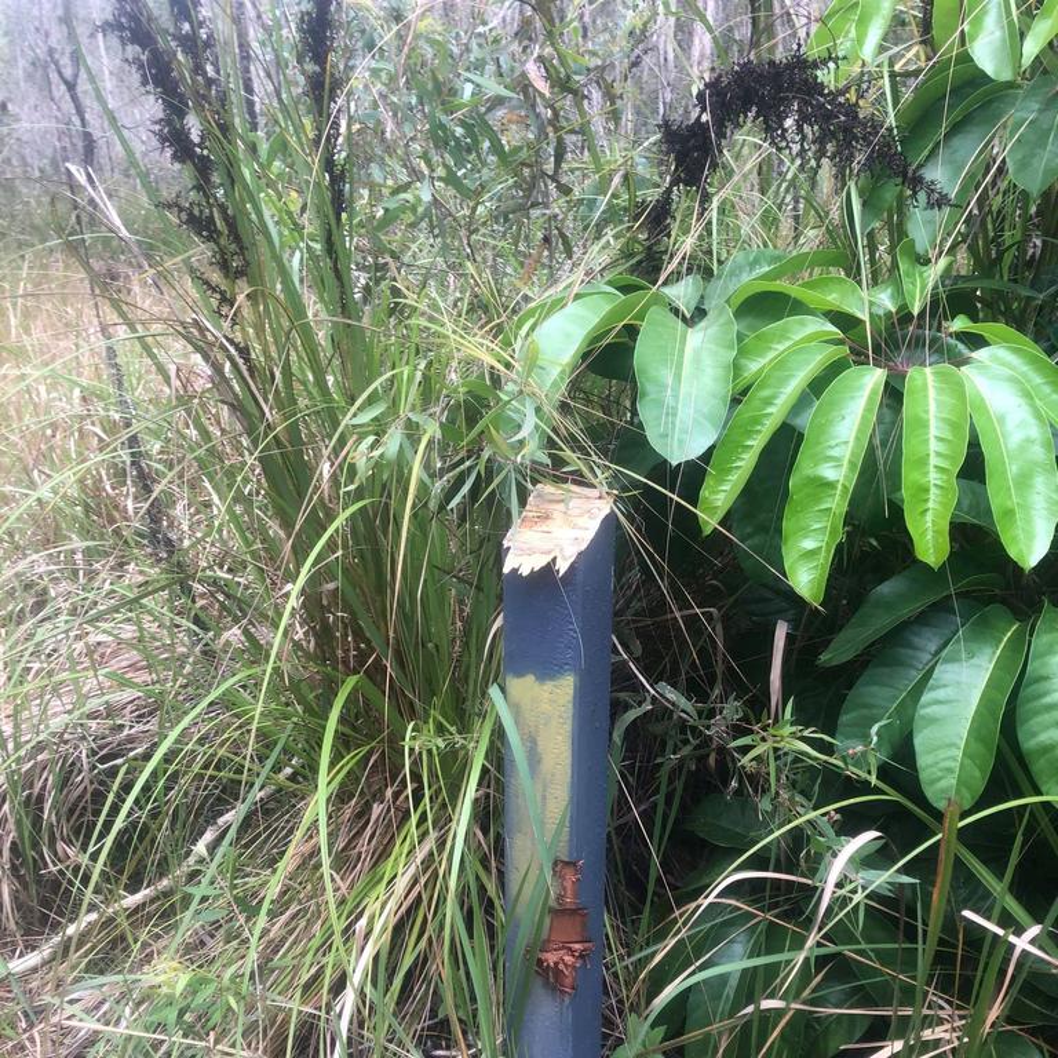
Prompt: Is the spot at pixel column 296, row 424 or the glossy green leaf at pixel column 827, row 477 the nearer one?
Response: glossy green leaf at pixel column 827, row 477

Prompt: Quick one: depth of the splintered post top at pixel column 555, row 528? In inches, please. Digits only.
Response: 49.0

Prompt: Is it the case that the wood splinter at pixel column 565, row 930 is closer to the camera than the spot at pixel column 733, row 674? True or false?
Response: True.

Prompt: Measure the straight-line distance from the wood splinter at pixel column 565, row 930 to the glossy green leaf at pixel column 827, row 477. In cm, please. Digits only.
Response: 50.3

